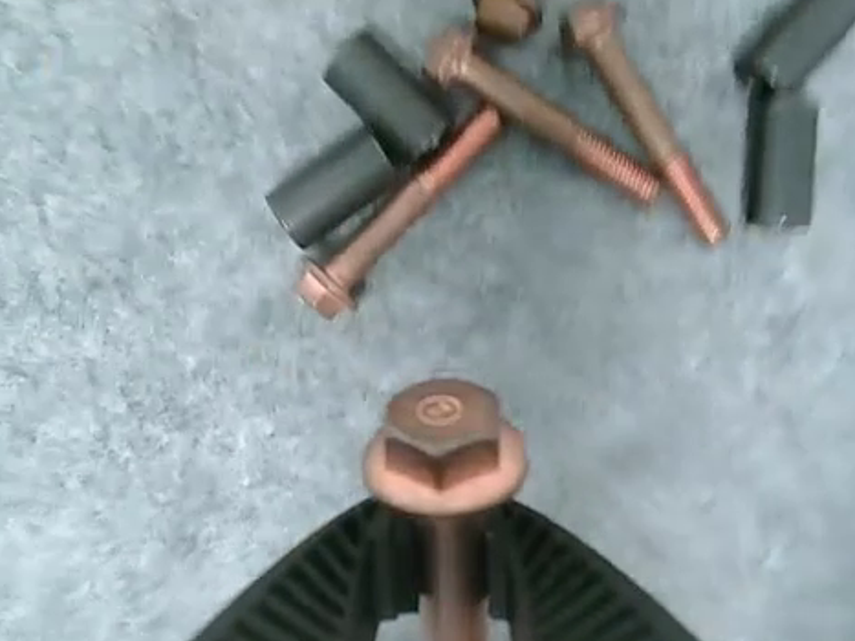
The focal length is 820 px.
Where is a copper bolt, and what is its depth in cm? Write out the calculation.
Position in the image: (451, 61)
Endpoints: (435, 42), (645, 205)
Apparent span = √((645 - 435)² + (205 - 42)²) = 266 px
True span ≈ 7.4 cm
Depth = focal length · true span / apparent span = 820 · 7.4 / 266 = 22.8 cm
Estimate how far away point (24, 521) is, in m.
0.241
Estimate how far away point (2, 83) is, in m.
0.232
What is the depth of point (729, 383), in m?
0.250
